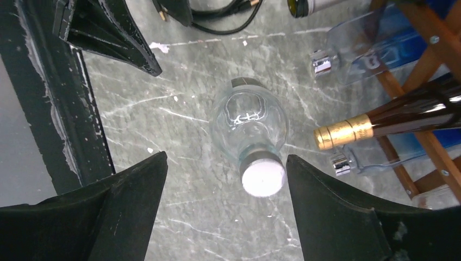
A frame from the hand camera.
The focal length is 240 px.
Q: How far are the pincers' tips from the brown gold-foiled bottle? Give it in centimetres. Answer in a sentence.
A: The distance from the fingertips to the brown gold-foiled bottle is 23.9 cm.
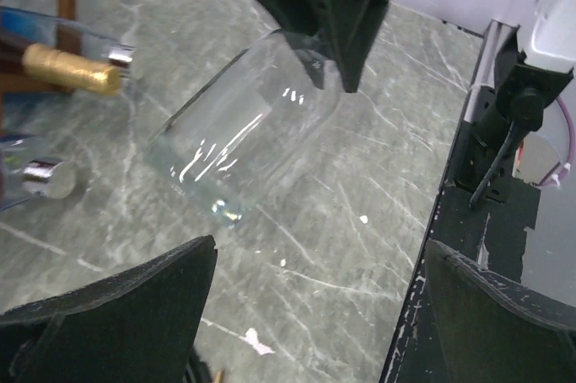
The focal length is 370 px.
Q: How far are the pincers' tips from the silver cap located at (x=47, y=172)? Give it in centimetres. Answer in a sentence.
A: The distance from the fingertips to the silver cap located at (x=47, y=172) is 28.8 cm.
